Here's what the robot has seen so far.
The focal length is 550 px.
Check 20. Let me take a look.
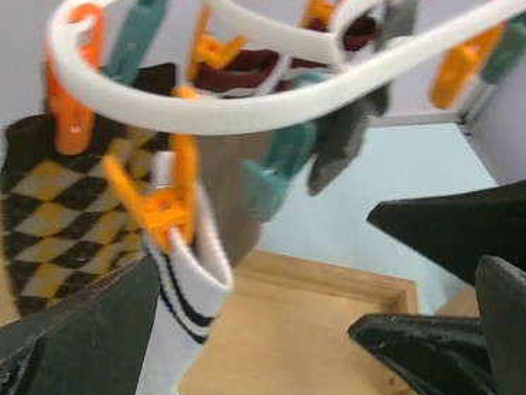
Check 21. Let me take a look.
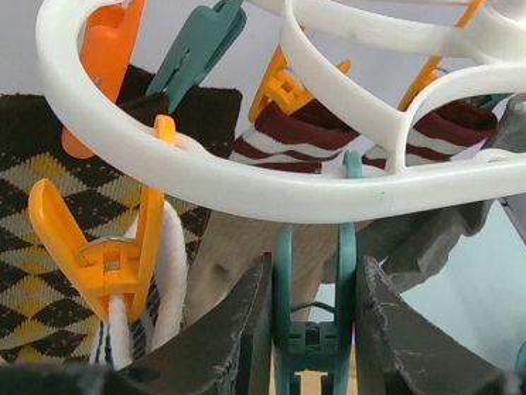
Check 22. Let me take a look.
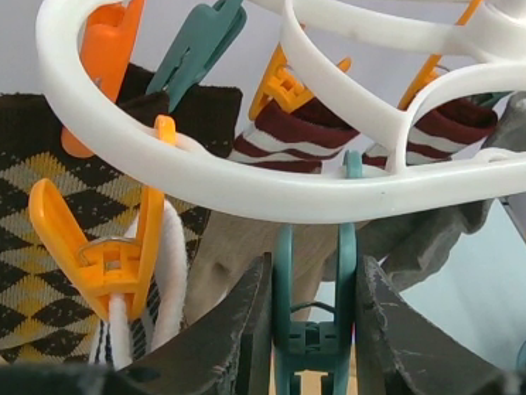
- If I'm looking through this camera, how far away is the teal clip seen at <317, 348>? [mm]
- ~129 mm
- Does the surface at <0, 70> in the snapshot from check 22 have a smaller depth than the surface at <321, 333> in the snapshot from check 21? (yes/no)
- No
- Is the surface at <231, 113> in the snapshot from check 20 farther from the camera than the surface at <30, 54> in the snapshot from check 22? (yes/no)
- No
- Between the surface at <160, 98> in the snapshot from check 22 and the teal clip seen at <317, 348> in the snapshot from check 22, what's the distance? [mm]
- ~148 mm
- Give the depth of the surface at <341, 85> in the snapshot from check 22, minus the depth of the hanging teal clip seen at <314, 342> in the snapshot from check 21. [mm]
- 31 mm
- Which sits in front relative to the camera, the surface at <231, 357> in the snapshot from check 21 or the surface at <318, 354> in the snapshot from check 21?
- The surface at <231, 357> in the snapshot from check 21
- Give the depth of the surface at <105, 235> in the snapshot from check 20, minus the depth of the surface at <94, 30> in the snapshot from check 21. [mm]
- 151 mm
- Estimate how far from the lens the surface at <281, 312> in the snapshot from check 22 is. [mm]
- ~131 mm
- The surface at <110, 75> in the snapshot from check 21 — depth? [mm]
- ~206 mm
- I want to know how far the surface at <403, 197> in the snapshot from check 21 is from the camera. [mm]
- ~130 mm
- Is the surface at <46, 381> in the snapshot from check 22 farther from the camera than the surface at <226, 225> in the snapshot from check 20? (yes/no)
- No
